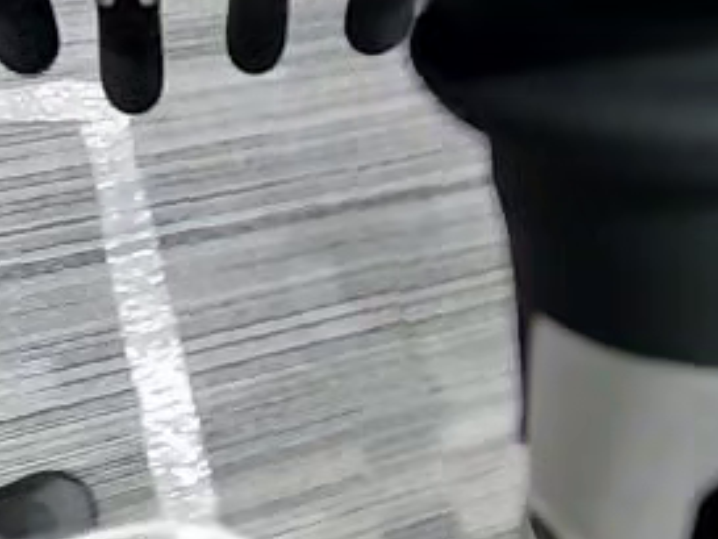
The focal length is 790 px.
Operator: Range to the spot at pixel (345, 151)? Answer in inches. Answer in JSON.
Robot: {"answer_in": 24.6}
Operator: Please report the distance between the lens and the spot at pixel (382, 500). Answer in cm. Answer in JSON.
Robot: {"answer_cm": 59.1}
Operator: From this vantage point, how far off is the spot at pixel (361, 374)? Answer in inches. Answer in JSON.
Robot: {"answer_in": 23.6}
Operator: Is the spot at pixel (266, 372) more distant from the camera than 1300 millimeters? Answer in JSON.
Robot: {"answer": false}
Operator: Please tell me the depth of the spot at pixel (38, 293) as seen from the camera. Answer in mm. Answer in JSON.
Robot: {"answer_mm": 511}
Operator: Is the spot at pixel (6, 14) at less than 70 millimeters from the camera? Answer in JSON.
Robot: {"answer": false}
